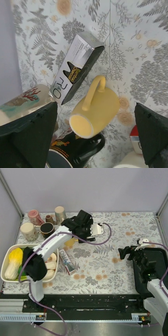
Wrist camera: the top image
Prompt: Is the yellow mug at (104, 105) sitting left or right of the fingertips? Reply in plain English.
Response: The lateral correction needed for the yellow mug at (104, 105) is to the right.

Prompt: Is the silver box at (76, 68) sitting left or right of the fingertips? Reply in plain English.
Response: The lateral correction needed for the silver box at (76, 68) is to the left.

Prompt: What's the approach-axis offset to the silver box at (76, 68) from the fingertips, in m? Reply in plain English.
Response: To be level with the silver box at (76, 68), the gripper must still advance 0.15 m.

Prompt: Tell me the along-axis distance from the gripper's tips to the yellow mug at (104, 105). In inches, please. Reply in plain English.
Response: The approach depth from the fingertips to the yellow mug at (104, 105) is about 3 in.

